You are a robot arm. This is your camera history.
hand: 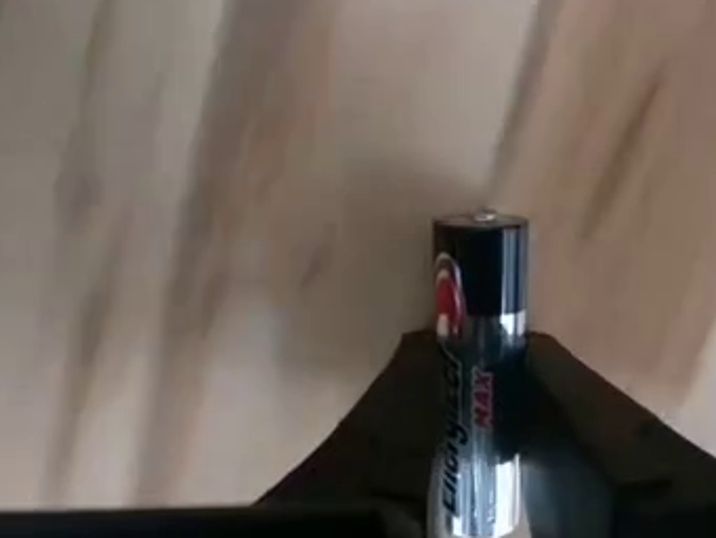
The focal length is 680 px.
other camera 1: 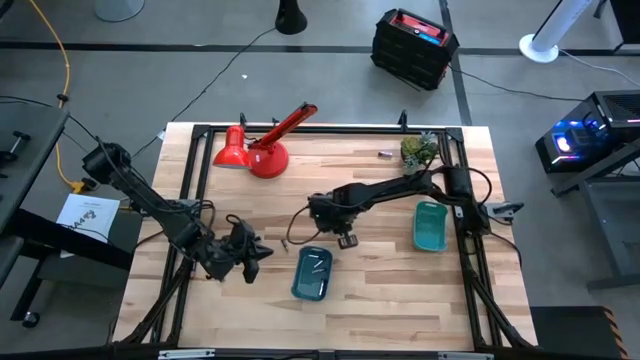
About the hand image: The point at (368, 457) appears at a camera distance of 6.6 centimeters.
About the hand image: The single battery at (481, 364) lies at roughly 9.2 centimeters from the camera.
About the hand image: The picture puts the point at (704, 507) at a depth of 5.4 centimeters.
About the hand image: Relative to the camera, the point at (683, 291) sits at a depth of 11.0 centimeters.
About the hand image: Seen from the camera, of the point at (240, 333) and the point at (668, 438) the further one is the point at (240, 333).
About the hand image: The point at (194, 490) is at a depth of 12.2 centimeters.
